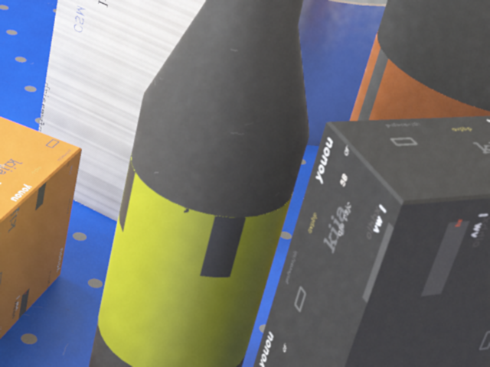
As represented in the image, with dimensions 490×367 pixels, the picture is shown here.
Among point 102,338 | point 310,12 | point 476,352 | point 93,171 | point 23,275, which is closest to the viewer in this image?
point 476,352

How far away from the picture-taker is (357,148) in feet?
1.037

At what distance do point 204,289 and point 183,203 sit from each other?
0.036 m

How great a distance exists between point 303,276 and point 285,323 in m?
0.020

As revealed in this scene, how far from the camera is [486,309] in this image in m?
0.340

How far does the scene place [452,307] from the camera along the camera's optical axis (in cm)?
33.2

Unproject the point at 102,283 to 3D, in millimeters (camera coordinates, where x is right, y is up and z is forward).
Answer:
(-66, -46, 528)

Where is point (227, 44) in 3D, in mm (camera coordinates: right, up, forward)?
(-6, 45, 366)

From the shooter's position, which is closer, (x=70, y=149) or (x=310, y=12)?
(x=70, y=149)

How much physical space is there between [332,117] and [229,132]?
314mm

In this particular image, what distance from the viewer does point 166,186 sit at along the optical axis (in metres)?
0.385

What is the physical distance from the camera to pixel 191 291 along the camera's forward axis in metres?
0.402

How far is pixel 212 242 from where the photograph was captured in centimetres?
39.1

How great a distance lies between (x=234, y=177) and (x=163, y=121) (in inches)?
1.19

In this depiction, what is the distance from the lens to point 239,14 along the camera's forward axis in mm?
363

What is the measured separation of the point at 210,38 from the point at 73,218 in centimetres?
22.1

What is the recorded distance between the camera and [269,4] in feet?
1.184

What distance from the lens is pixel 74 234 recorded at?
0.556 meters

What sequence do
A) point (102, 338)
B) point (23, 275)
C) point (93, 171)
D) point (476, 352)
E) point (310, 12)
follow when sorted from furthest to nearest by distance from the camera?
point (310, 12), point (93, 171), point (23, 275), point (102, 338), point (476, 352)

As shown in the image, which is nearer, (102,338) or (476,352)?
(476,352)

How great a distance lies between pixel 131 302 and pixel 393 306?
126mm

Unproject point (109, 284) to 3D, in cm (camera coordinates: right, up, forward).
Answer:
(-5.1, -3.8, 42.6)

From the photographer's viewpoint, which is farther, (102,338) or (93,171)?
(93,171)
